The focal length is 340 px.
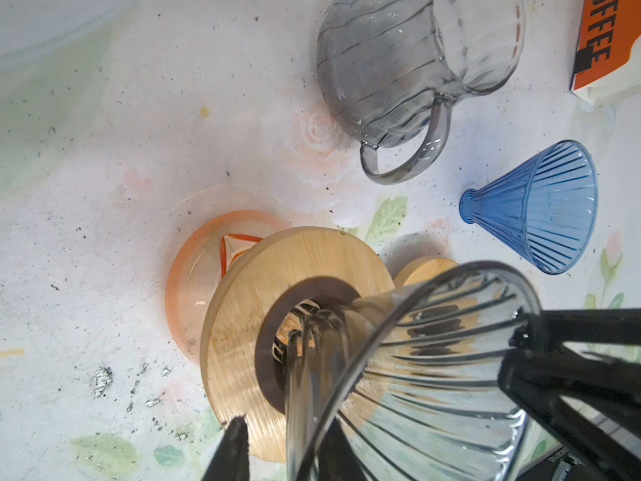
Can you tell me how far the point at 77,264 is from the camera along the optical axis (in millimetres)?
184

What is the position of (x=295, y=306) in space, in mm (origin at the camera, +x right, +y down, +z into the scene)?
(-12, 26, 145)

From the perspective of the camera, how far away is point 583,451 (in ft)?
0.36

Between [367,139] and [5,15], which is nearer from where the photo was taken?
[5,15]

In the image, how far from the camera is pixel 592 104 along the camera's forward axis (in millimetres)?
441

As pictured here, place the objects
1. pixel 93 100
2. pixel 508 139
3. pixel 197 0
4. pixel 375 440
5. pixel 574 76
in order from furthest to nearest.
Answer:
1. pixel 574 76
2. pixel 508 139
3. pixel 197 0
4. pixel 93 100
5. pixel 375 440

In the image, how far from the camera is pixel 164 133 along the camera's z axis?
0.662 ft

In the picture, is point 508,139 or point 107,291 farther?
point 508,139

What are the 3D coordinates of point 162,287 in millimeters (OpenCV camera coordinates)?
(-102, 28, 209)

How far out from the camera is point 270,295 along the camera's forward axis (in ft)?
0.45

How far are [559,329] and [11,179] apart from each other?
254 millimetres

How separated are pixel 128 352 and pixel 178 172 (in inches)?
4.34

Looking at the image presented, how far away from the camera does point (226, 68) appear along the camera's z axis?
0.714ft

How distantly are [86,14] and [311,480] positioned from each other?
9.15 inches

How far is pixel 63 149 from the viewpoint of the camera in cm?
17.6

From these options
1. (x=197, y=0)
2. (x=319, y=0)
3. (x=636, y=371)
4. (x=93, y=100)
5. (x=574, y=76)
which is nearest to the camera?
(x=636, y=371)

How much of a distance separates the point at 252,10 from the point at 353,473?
247 millimetres

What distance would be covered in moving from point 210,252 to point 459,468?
0.17m

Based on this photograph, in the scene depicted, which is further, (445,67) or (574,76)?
(574,76)

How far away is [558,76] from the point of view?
403 millimetres

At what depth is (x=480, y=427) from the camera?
0.14 metres

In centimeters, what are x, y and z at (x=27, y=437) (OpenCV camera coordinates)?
(-16.8, 10.6, 17.8)

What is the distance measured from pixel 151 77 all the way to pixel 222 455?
199 millimetres
